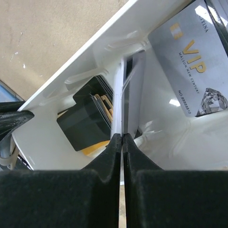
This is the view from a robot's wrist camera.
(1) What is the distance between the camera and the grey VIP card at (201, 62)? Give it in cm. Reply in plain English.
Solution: In camera coordinates, the grey VIP card at (201, 62) has a depth of 15.8 cm.
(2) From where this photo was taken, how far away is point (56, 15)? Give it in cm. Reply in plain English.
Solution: Point (56, 15) appears at a camera distance of 22.4 cm.
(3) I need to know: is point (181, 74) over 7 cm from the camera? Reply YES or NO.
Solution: YES
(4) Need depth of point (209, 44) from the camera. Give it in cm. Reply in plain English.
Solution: From the lens, point (209, 44) is about 15.0 cm away.
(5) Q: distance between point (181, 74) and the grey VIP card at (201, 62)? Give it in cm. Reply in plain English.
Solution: Taking depth into account, point (181, 74) and the grey VIP card at (201, 62) are 2.1 cm apart.
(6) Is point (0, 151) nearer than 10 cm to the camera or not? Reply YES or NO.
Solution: NO
